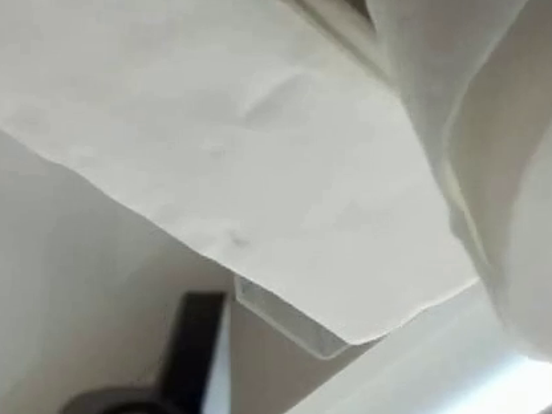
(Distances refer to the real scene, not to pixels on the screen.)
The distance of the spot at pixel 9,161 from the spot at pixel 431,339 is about 233 mm.
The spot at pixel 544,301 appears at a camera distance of 186 mm.
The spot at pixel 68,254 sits 553 mm from the camera.
